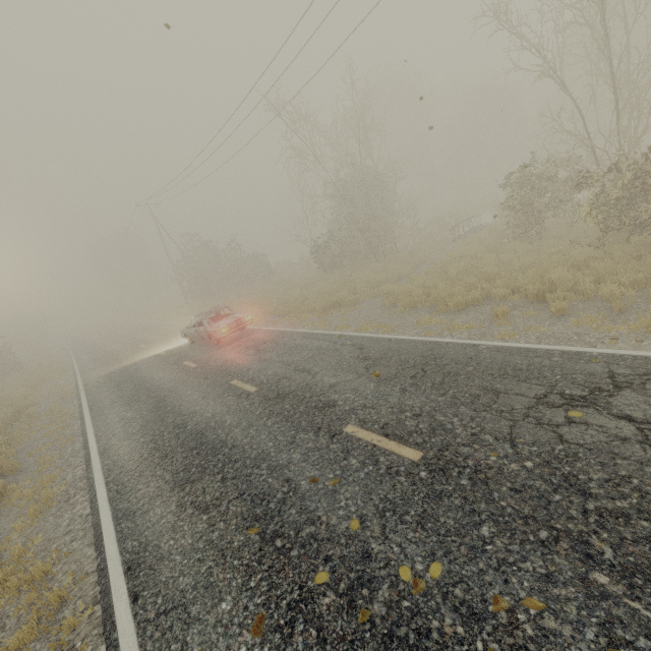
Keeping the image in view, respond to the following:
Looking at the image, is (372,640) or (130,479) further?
(130,479)

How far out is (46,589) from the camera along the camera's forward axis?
476 centimetres

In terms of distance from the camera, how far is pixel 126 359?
1816 cm

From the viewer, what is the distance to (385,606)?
9.61 ft

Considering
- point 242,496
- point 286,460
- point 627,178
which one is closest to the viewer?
point 242,496

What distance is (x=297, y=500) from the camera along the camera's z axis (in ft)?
14.5

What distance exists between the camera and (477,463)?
158 inches

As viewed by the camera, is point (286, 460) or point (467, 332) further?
point (467, 332)

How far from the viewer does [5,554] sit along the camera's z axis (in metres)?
5.82

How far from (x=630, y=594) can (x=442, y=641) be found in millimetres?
1454

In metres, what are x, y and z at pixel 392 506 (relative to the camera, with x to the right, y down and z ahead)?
(0.79, 2.14, 3.85)

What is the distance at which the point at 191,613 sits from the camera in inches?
138

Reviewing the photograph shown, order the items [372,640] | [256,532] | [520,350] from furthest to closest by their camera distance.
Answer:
1. [520,350]
2. [256,532]
3. [372,640]

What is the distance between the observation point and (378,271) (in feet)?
62.3

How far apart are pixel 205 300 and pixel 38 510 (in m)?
29.2

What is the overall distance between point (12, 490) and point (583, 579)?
11308 millimetres

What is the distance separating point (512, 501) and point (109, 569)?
5320mm

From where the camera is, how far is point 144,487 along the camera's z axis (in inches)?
237

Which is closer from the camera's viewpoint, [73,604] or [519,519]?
[519,519]

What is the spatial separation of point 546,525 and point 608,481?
0.86 metres

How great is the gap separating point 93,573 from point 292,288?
66.7ft

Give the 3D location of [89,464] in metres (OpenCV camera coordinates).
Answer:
(-5.72, 3.36, 7.88)

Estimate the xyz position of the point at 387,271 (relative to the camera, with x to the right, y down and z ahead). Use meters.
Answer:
(3.54, -3.13, 18.70)
